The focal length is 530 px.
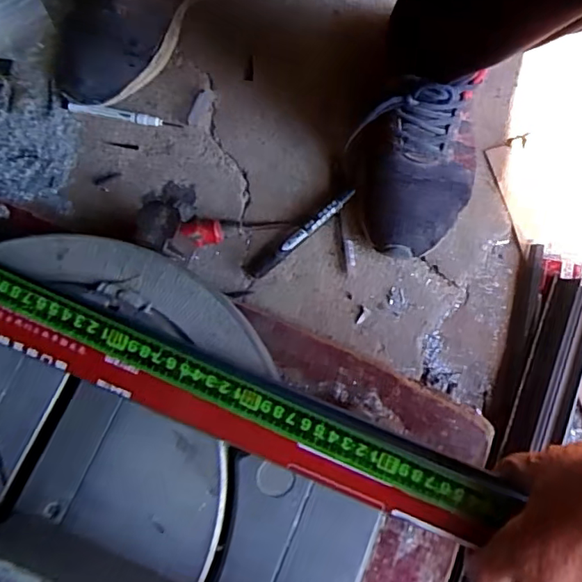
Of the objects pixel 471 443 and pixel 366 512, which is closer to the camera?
pixel 366 512

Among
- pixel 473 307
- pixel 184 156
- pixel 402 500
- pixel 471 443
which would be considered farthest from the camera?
pixel 184 156

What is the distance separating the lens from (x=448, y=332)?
1.660ft

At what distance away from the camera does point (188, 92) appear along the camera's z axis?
0.576 metres

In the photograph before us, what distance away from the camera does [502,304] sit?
0.507 m

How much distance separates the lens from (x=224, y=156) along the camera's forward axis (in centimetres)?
55.9

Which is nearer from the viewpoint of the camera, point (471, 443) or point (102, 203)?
point (471, 443)

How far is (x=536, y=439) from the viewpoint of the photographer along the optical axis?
1.487 ft

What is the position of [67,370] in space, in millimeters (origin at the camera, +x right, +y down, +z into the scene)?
(-154, 53, 402)

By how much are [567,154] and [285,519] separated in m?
0.447

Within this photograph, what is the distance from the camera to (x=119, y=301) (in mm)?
425

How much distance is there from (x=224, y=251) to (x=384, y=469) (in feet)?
0.861

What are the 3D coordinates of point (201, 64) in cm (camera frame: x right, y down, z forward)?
(-9.7, -25.3, 58.0)

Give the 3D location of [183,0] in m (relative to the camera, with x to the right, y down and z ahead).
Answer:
(-0.115, -0.317, 0.563)

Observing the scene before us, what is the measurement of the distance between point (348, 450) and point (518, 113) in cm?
40.5

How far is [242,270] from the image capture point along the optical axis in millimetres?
531

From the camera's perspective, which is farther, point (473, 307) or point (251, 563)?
point (473, 307)

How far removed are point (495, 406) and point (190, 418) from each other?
0.892 ft

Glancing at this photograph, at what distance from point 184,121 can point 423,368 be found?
35.5cm

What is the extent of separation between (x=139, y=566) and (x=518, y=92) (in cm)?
55.4

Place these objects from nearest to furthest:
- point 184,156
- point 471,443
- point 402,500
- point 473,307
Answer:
point 402,500 < point 471,443 < point 473,307 < point 184,156

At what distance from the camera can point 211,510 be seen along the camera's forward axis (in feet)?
1.283

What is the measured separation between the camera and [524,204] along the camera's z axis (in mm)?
518
